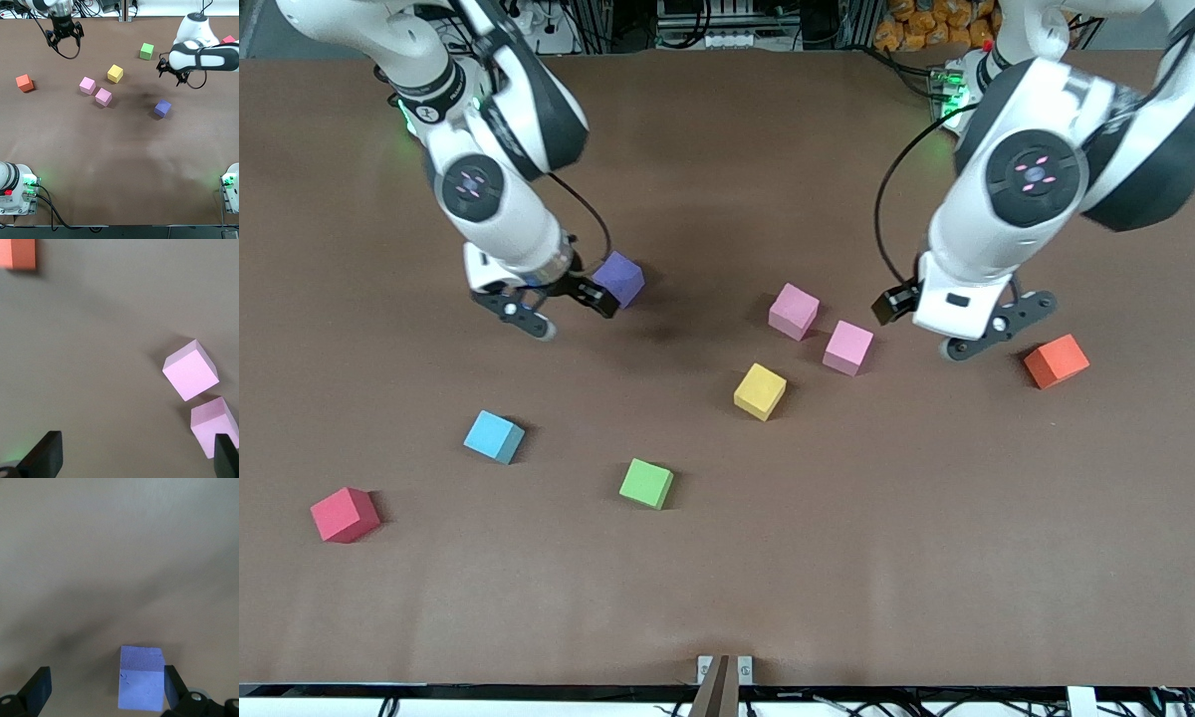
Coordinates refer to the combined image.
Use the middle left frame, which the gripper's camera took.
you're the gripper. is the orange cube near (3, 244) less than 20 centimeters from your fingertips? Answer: no
